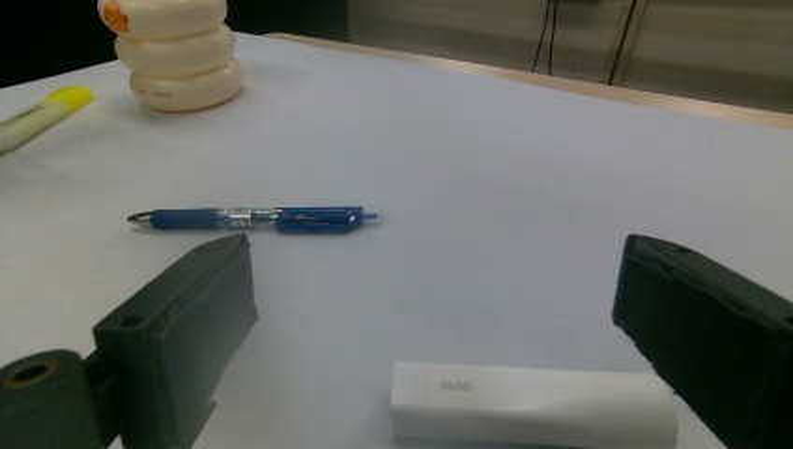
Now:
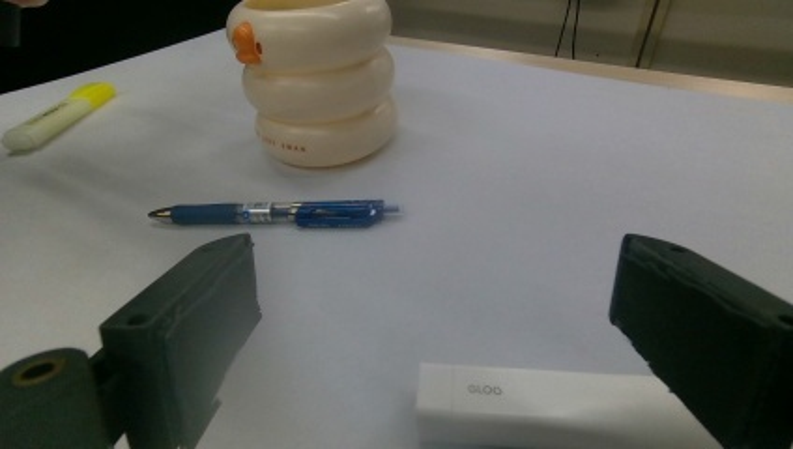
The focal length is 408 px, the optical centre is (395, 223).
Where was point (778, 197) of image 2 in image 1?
[730, 208]
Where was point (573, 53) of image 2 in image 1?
[550, 69]
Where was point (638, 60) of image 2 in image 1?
[611, 78]
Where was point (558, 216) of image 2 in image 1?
[529, 224]
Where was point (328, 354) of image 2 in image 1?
[307, 355]
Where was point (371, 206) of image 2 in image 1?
[350, 213]
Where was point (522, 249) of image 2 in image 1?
[495, 255]
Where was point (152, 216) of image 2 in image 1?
[131, 220]
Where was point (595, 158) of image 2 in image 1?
[565, 169]
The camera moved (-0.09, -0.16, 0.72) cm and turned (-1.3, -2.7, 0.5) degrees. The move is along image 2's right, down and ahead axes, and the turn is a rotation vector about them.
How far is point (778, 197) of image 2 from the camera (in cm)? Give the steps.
In image 1: (730, 208)
Lens distortion: small
Without the rotation = (730, 208) rotated by (1.3, 2.7, -0.5) degrees = (764, 195)
Parallax in x = 764 - 778 = -14 px
Pixels from centre = 764 - 395 = 369 px
Depth = (focal length * move right - pixels from centre * move ahead) / parallax = (408 * (-0.09) - 369 * 0.72) / (-14) = (-36.72 - 265.68) / (-14) = -302.4 / (-14) = 21.6 cm
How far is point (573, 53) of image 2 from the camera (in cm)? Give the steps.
In image 1: (550, 69)
Lens distortion: small
Without the rotation = (550, 69) rotated by (1.3, 2.7, -0.5) degrees = (573, 54)
Parallax in y = 54 - 53 = 1 px, too small to triangulate
Estimated depth: about 135.5 cm
